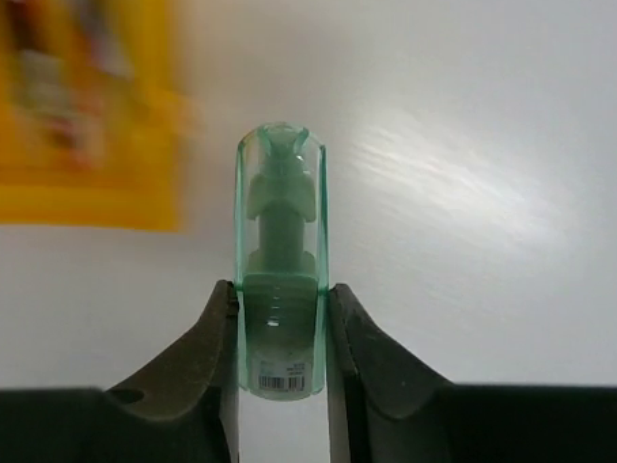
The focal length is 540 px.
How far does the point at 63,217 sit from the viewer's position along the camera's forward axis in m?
0.253

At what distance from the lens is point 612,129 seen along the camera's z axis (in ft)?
0.910

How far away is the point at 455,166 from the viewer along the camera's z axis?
28.3 cm

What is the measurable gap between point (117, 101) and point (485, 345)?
23.8 cm

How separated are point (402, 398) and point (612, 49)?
26.9 centimetres

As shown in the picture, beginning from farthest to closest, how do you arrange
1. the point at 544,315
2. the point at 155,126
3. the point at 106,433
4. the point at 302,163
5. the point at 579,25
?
the point at 544,315
the point at 579,25
the point at 155,126
the point at 302,163
the point at 106,433

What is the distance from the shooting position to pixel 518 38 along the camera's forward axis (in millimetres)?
269

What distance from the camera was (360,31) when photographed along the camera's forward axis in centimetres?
27.0

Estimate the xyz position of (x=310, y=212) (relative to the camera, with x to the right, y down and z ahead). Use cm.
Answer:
(0.0, -0.4, 12.4)

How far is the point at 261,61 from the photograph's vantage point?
0.274 meters

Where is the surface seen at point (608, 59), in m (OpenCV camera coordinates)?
(0.152, -0.088, 0.271)

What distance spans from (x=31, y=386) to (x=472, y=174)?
27.9cm

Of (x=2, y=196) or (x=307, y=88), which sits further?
(x=307, y=88)

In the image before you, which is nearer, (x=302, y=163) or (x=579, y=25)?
(x=302, y=163)

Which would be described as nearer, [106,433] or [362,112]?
[106,433]

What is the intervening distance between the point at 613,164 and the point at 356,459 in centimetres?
25.8

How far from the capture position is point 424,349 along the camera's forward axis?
30.3 centimetres

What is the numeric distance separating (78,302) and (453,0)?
0.260 m

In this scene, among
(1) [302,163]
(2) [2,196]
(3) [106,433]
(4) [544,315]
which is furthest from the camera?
(4) [544,315]

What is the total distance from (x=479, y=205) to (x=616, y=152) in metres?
0.075

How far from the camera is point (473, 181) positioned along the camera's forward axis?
284mm

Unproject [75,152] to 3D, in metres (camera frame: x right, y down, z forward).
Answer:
(-0.119, -0.040, 0.268)

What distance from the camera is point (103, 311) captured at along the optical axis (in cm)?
30.2
